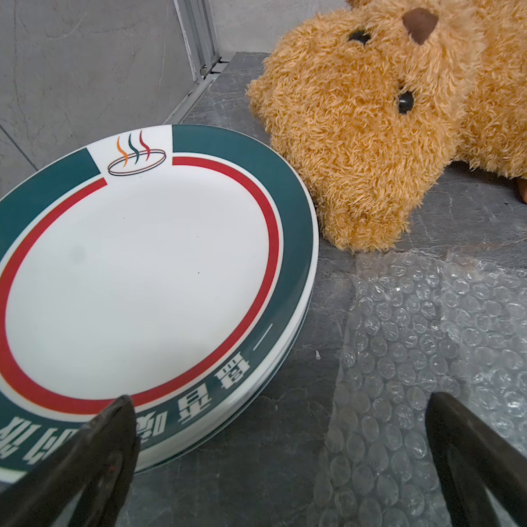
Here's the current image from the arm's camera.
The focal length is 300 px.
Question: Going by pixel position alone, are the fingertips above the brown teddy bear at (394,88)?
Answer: No.

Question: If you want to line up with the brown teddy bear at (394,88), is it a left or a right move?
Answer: Going by the photo, right.

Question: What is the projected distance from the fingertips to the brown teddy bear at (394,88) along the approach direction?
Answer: 0.109 meters along the approach axis.

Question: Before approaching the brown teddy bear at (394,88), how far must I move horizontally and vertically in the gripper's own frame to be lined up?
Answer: Go 0.058 meters to the right and 0.092 meters up.

